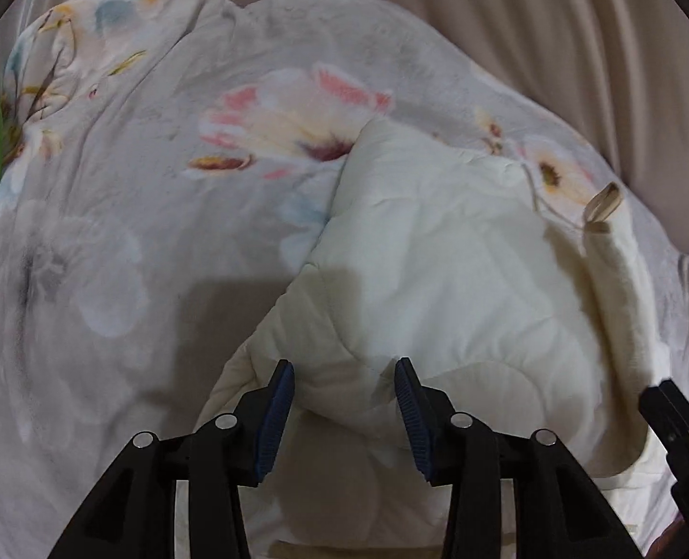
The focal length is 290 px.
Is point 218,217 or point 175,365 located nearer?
point 175,365

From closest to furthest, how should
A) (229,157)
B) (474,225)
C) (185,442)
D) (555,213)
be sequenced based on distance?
1. (185,442)
2. (474,225)
3. (229,157)
4. (555,213)

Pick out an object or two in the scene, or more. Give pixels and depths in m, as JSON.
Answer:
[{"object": "jacket", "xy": [439, 276], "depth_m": 0.133}]

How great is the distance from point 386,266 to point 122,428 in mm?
160

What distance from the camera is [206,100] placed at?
23.1cm

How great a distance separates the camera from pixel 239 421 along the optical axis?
0.072 metres

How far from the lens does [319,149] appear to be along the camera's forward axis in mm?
228

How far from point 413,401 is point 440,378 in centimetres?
3.4

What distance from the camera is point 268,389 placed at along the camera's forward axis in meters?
0.091

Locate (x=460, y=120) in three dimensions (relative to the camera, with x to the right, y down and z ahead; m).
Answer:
(0.135, -0.187, 0.286)

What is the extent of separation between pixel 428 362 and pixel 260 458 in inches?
3.13

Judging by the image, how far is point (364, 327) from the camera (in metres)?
0.119

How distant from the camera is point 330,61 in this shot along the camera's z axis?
0.885ft

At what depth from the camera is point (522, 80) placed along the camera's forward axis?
0.323 m

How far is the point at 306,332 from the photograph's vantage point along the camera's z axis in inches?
4.82

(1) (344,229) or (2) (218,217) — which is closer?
(1) (344,229)

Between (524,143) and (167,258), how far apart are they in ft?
1.287

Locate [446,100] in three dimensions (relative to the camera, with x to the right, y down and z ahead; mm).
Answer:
(126, -223, 298)
